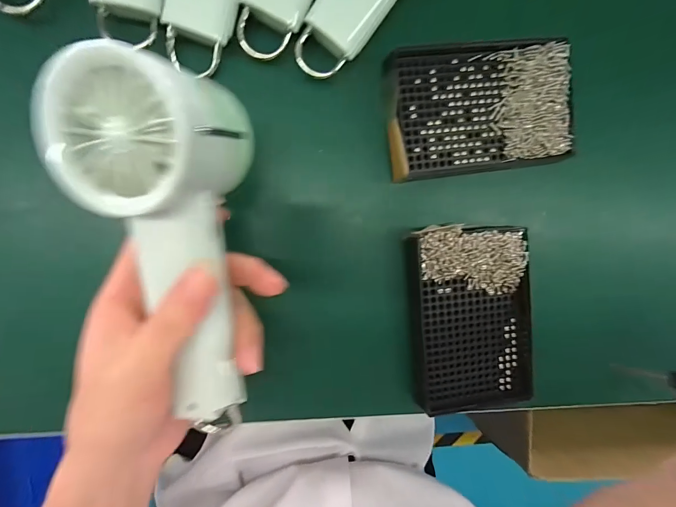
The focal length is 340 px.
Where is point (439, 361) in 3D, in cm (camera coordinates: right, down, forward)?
(8.0, 8.5, 27.1)

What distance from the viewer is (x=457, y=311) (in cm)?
27.0

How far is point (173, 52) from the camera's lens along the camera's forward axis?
0.749ft

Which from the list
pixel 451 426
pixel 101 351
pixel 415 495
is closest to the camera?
pixel 101 351

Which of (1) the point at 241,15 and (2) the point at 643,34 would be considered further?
(2) the point at 643,34

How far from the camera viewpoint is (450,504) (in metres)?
0.33

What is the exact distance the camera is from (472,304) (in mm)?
271

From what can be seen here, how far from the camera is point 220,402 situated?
188 millimetres

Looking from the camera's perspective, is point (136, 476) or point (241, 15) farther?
point (241, 15)

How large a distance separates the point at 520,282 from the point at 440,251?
0.08 metres

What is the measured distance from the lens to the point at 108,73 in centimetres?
12.9

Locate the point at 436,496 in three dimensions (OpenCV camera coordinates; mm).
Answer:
(97, 238, 338)

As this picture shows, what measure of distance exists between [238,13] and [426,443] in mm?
464

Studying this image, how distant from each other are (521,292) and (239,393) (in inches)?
8.72

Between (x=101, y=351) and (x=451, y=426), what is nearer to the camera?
(x=101, y=351)

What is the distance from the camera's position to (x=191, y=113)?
0.440 feet

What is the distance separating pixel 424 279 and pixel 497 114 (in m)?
0.14

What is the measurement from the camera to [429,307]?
26.6 centimetres

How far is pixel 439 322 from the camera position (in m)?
0.27

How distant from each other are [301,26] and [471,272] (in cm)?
21.2

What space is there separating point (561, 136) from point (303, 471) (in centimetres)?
36.4

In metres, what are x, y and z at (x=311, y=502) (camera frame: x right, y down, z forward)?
(-0.024, 0.227, 0.314)

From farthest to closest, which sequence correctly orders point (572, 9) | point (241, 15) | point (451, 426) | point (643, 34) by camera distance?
point (451, 426) → point (572, 9) → point (643, 34) → point (241, 15)
